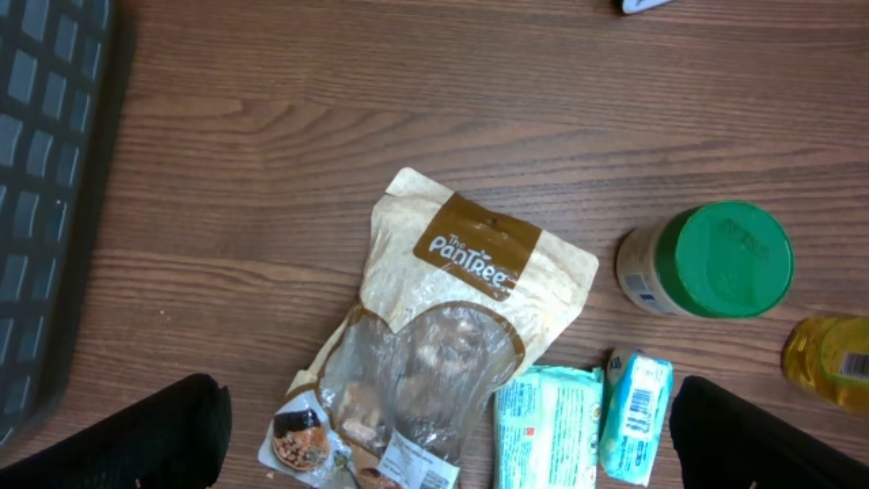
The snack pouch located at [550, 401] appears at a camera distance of 11.3 inches.
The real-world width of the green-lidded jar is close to 2.4 inches.
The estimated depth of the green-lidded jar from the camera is 9.5 inches.
